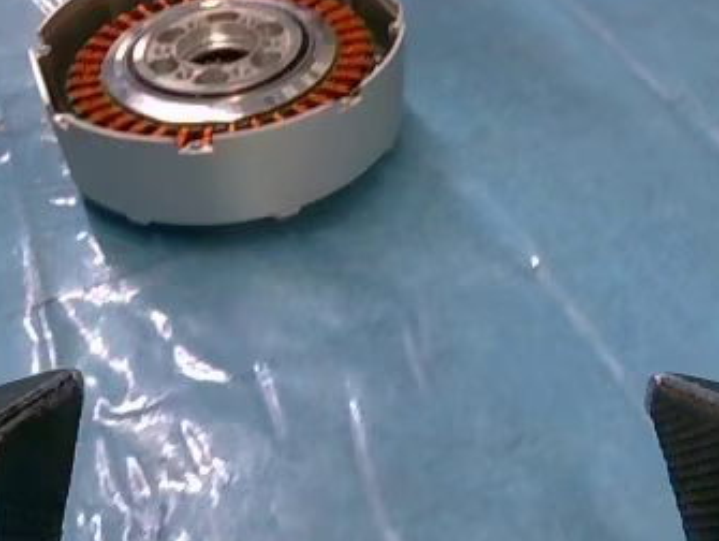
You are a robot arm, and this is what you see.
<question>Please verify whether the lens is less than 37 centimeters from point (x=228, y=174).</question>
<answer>yes</answer>
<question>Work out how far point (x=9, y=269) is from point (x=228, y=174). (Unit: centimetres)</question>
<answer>~6.5 centimeters</answer>
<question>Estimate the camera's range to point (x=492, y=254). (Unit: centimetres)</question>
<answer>~20.4 centimeters</answer>
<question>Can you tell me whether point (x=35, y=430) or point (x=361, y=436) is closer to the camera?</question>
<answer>point (x=35, y=430)</answer>
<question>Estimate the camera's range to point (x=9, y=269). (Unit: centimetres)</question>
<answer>~20.5 centimeters</answer>
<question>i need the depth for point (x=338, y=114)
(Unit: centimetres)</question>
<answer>~19.0 centimeters</answer>
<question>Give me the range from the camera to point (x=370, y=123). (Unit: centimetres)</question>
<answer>~20.0 centimeters</answer>
